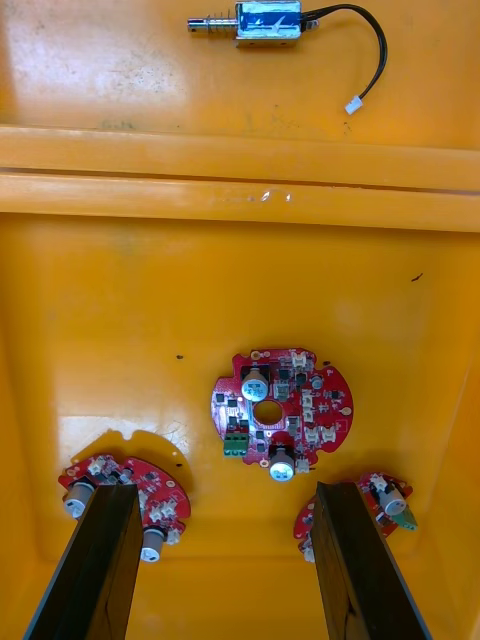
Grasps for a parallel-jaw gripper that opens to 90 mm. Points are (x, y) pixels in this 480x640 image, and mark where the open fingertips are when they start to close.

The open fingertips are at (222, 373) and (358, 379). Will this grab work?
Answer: Yes

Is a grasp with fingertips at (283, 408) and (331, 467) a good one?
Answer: No

